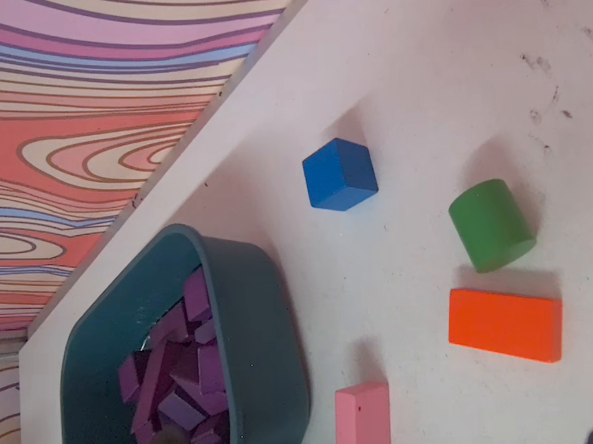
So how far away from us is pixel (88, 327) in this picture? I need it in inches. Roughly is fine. 17
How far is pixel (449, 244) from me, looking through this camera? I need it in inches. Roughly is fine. 9
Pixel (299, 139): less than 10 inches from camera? no
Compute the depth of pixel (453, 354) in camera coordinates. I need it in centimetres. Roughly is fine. 23
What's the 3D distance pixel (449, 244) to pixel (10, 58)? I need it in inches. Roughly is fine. 14
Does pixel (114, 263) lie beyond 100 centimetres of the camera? no
